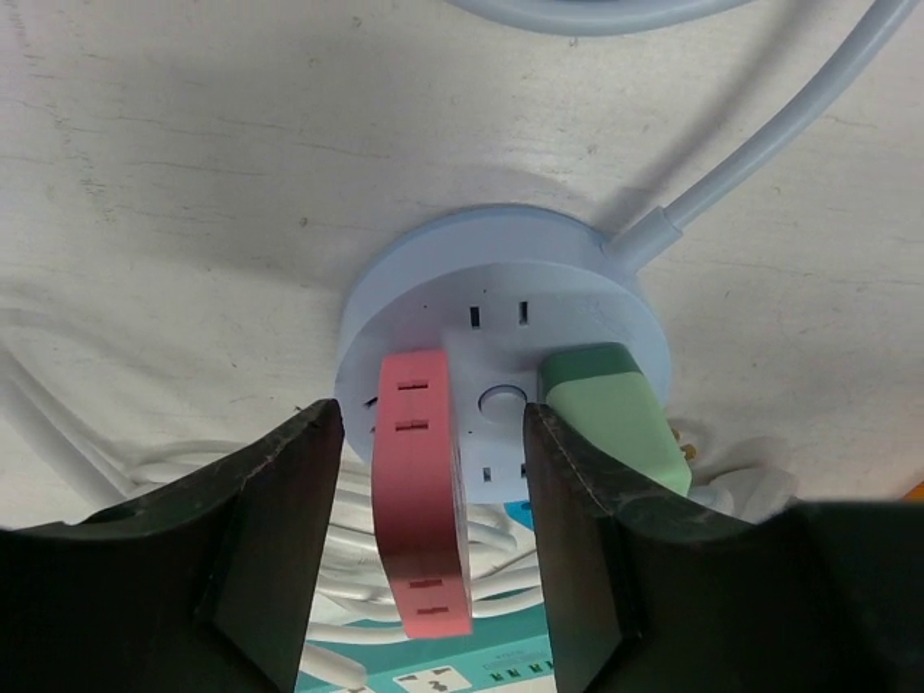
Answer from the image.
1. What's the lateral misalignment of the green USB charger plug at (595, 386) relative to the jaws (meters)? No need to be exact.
0.04 m right.
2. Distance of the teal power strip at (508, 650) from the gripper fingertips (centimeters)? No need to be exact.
19 cm.
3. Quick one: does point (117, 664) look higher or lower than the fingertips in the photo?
Lower.
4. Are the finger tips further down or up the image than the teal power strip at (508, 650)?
Up.
